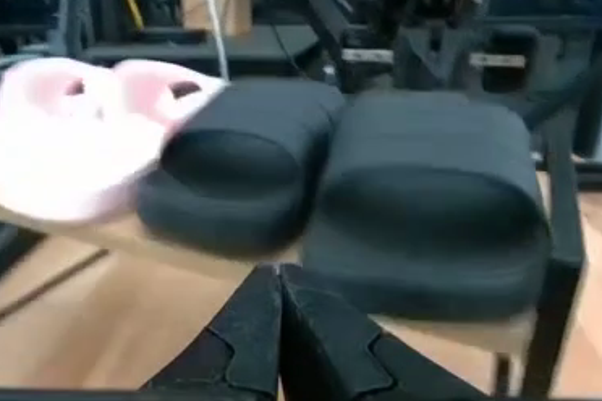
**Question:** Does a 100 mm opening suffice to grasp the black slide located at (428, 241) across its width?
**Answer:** yes

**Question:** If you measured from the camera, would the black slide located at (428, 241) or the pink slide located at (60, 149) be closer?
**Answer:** the black slide

